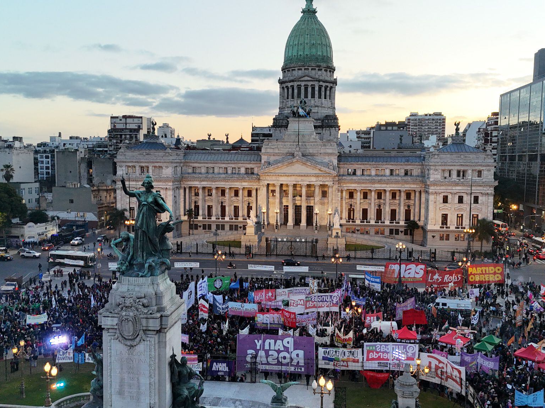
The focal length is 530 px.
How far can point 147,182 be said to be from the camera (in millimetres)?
18336

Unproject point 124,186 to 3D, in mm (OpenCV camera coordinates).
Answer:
(-4949, -573, 17808)

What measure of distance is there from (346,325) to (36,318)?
2002 cm

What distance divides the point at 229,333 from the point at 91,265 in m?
32.8

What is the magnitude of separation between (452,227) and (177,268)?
4057cm

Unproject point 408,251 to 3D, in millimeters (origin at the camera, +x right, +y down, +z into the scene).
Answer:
(17265, 6077, 67595)

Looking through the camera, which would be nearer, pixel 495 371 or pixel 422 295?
pixel 495 371

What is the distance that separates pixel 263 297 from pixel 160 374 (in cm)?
1928

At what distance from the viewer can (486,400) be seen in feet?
81.2

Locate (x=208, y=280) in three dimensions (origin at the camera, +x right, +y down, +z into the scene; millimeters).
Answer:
(-4969, 5972, 41558)

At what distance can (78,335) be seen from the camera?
33597 millimetres

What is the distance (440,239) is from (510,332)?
4459cm

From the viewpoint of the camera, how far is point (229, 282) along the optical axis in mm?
41049

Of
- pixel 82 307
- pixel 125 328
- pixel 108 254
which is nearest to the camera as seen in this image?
pixel 125 328

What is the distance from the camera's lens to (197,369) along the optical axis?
93.5 ft

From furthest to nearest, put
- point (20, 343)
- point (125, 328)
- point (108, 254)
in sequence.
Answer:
point (108, 254)
point (20, 343)
point (125, 328)

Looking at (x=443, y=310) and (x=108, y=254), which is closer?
(x=443, y=310)

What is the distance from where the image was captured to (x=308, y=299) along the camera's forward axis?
3496 centimetres

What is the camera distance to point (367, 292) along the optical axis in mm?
43396

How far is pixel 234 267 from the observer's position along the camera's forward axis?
59773 mm

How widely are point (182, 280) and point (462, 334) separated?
27.5 meters

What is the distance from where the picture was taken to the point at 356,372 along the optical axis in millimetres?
29709

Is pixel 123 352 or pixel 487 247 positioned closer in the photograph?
pixel 123 352
